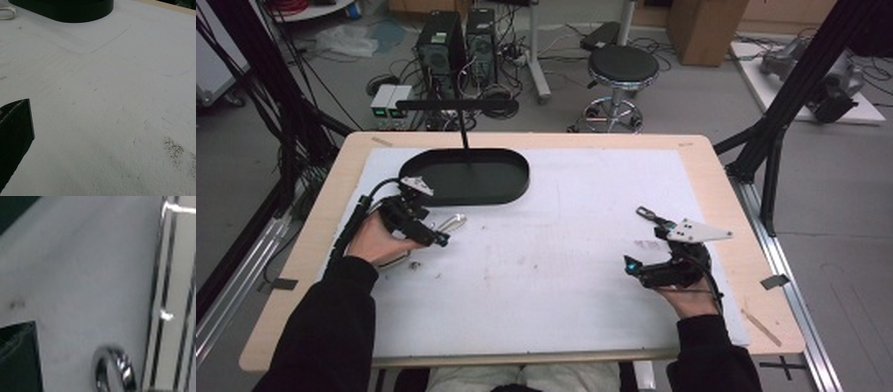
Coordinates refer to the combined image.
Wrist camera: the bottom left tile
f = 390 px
Of the two, the key strap at (177, 286) and the spot at (18, 355), the farther is the key strap at (177, 286).
Looking through the camera, the spot at (145, 214) is about 14.1 cm away.
The estimated depth of the spot at (31, 310) from the camera is 13.4 cm.
Going straight from the spot at (31, 310) to the key strap at (177, 286) covers 4.9 cm.
The spot at (77, 357) is at a depth of 12.8 cm.
